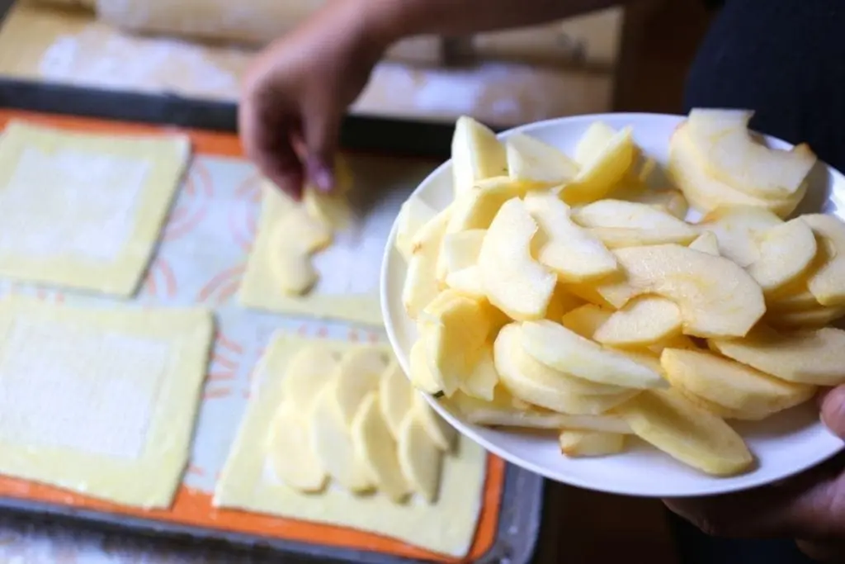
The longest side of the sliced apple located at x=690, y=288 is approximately 5.8 centimetres.
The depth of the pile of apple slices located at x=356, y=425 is 64.7 centimetres.
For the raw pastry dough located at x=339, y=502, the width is 13.6 centimetres.
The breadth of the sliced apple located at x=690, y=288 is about 3.1 centimetres.
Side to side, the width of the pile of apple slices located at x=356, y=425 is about 8.2 centimetres.
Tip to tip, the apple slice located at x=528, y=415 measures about 7.2 centimetres.
